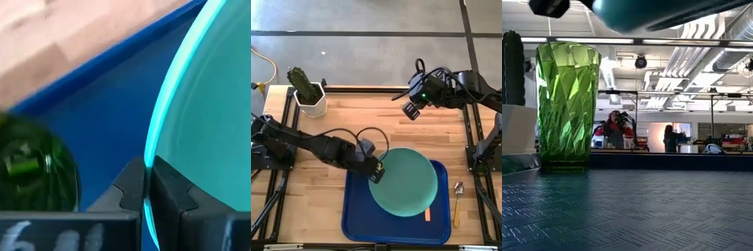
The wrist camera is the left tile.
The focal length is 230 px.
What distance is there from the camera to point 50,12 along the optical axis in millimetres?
287

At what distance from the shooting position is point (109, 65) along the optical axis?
11.76 inches

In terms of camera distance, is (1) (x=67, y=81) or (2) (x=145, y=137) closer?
(1) (x=67, y=81)

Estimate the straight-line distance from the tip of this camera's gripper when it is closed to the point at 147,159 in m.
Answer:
0.016

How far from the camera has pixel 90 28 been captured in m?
0.303

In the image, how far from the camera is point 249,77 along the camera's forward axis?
11.2 cm

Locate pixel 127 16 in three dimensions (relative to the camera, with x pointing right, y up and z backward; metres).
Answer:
(0.004, 0.156, -0.323)

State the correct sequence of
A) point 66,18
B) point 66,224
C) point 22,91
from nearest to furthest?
1. point 66,224
2. point 22,91
3. point 66,18

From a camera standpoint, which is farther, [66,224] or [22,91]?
[22,91]

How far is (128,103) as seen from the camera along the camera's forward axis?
314mm

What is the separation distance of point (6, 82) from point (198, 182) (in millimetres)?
243

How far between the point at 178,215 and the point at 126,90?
26.4 cm

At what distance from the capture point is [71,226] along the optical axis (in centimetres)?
3.5

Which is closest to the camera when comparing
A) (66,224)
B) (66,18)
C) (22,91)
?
(66,224)

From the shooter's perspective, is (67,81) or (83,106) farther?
(83,106)

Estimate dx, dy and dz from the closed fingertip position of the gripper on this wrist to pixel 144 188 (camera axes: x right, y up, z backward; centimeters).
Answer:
(-0.4, -0.2, 3.2)

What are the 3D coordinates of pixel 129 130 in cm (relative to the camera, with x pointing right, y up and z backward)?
(0.5, -0.7, -31.1)

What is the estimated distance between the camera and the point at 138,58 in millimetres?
322

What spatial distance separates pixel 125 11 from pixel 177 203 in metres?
0.318

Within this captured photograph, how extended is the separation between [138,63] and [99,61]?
2.52 inches

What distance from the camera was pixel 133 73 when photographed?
1.045 ft

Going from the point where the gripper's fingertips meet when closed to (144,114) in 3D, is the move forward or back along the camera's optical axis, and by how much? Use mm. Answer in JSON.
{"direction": "forward", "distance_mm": 211}

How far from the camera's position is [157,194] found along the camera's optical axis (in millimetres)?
81

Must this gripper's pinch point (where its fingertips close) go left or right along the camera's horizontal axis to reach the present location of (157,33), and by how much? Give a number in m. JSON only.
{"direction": "right", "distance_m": 0.035}

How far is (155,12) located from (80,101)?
7.06 inches

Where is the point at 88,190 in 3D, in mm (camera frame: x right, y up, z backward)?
(-48, -84, -289)

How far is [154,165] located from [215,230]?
4.9cm
